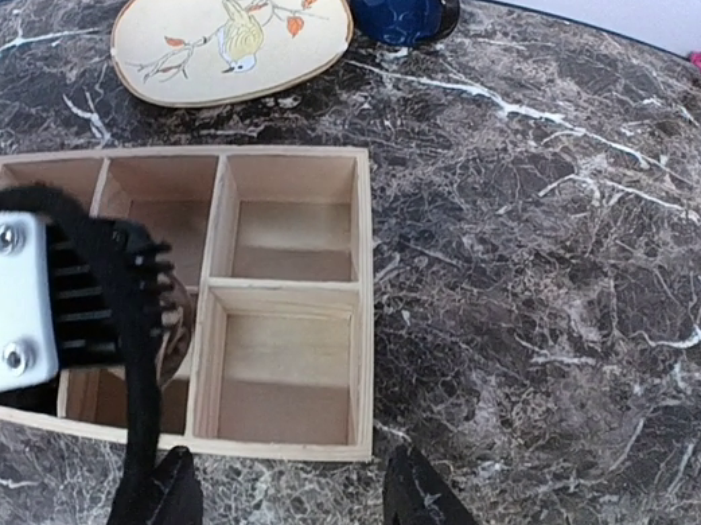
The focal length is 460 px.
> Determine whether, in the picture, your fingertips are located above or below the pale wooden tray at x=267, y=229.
Below.
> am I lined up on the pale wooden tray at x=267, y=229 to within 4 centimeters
Yes.
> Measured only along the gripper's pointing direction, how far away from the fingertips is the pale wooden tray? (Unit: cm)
20.0
